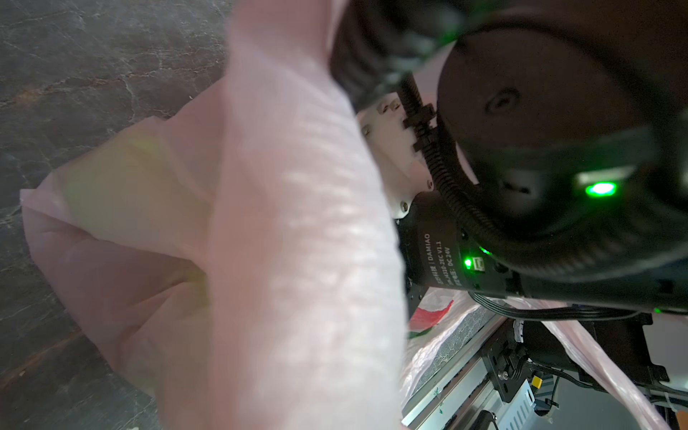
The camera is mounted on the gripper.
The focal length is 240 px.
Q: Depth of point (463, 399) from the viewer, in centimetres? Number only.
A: 30.2
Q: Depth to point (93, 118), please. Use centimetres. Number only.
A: 20.0
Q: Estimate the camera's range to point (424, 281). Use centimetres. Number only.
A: 13.8
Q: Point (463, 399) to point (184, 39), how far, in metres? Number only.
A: 0.505
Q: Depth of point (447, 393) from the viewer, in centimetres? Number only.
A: 29.4
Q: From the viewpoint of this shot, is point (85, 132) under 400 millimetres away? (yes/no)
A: Yes
